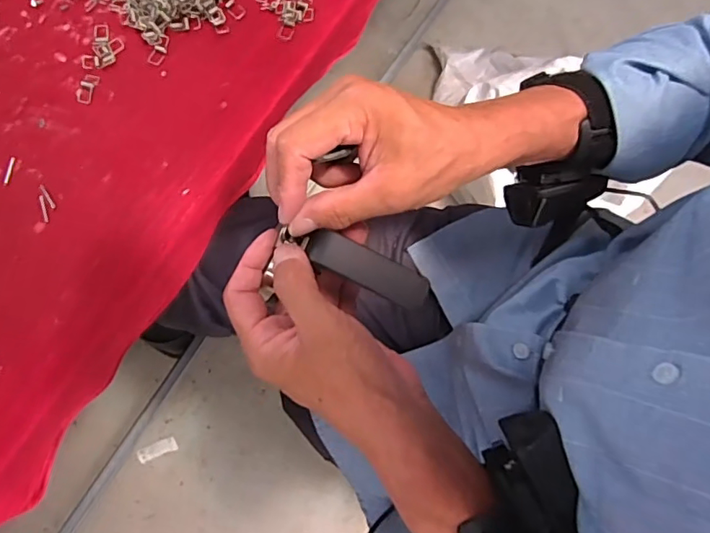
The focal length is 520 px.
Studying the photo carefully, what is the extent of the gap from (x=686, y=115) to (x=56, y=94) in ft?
1.40

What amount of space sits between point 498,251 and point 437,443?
239mm

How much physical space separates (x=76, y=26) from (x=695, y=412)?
0.45 meters

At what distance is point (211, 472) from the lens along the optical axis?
0.97m

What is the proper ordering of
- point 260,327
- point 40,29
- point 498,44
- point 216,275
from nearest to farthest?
point 260,327 → point 40,29 → point 216,275 → point 498,44

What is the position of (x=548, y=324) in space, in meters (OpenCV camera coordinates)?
(0.137, 0.040, 0.411)

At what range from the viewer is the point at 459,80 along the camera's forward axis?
1.14 meters

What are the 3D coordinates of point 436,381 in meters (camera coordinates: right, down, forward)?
(0.067, 0.097, 0.477)

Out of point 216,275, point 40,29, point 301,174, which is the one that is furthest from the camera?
point 216,275

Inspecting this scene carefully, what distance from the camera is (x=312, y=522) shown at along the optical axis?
98.6 cm

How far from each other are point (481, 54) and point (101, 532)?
3.965 ft

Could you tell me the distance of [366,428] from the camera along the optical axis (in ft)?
0.93

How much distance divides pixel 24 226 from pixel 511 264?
40.3 centimetres

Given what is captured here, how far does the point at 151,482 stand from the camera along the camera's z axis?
37.03 inches

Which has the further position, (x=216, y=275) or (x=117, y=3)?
(x=216, y=275)

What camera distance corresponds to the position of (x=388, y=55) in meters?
1.17

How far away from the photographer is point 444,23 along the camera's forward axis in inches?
46.55

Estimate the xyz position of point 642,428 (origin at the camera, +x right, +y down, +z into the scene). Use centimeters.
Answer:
(12.3, 6.9, 25.7)

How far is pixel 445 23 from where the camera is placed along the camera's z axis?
1.19 m

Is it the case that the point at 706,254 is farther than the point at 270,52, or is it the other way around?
the point at 270,52

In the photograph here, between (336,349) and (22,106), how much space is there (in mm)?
297

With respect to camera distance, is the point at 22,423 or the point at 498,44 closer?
the point at 22,423

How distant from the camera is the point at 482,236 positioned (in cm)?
48.8
